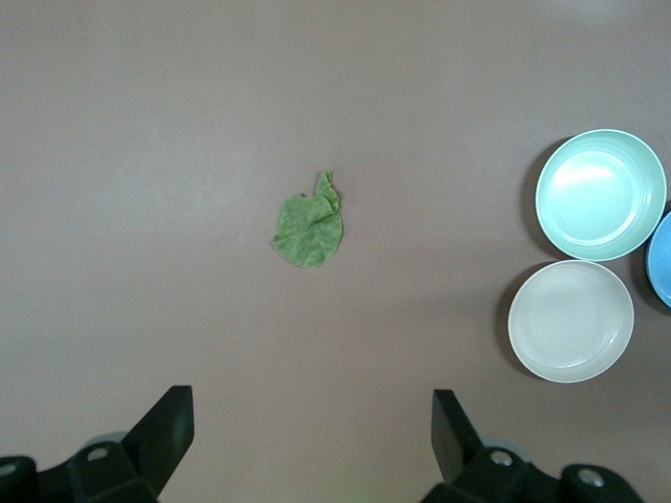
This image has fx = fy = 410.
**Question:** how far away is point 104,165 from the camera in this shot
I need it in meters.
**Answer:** About 0.627 meters.

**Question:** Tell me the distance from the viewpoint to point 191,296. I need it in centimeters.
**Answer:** Point 191,296 sits about 65.0 centimeters away.

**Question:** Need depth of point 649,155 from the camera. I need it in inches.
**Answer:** Somewhere near 23.6 inches.

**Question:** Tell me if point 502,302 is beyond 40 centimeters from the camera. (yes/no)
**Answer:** yes

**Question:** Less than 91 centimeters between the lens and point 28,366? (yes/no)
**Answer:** yes

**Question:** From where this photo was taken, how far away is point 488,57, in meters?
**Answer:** Around 0.610 meters.

